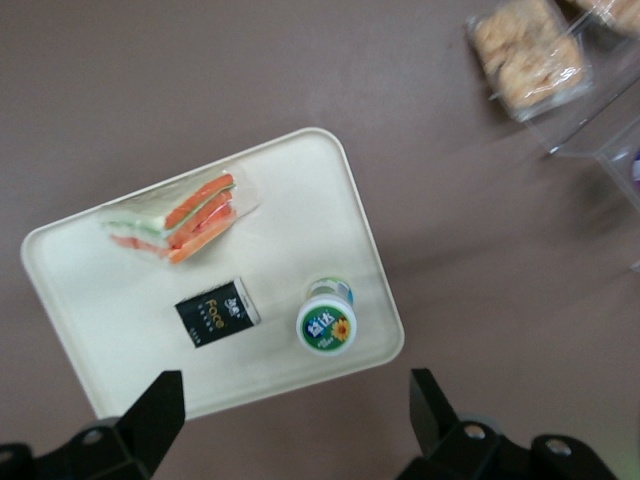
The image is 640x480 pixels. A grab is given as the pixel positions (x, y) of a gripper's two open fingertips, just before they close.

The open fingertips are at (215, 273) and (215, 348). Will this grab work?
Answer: Yes

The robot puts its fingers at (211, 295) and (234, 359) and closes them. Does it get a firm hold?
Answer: No

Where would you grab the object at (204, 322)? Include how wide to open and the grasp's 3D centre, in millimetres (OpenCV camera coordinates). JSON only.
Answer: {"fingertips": [[205, 279], [234, 339]], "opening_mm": 75, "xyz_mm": [-115, 76, 426]}

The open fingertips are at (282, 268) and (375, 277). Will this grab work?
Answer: No

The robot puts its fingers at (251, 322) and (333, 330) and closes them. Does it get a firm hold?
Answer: No

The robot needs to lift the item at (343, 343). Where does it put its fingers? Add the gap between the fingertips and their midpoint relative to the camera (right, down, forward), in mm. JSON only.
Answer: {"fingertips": [[289, 309], [366, 321]], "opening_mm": 74, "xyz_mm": [3, 72, 371]}

